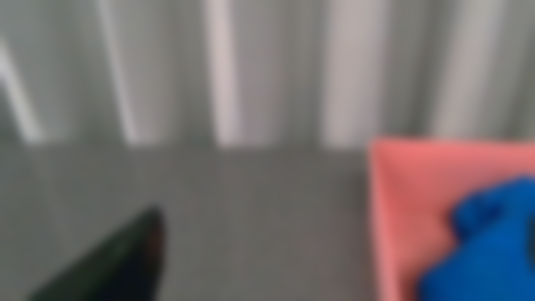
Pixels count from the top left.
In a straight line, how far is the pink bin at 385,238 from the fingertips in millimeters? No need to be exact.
277
